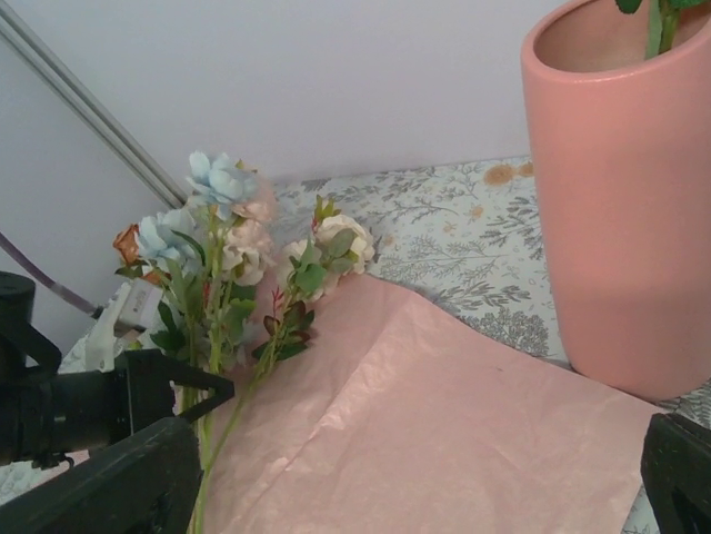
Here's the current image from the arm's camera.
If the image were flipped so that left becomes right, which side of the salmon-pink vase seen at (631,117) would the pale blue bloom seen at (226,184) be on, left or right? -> right
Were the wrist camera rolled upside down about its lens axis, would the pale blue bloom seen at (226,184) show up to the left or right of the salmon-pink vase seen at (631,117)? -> right
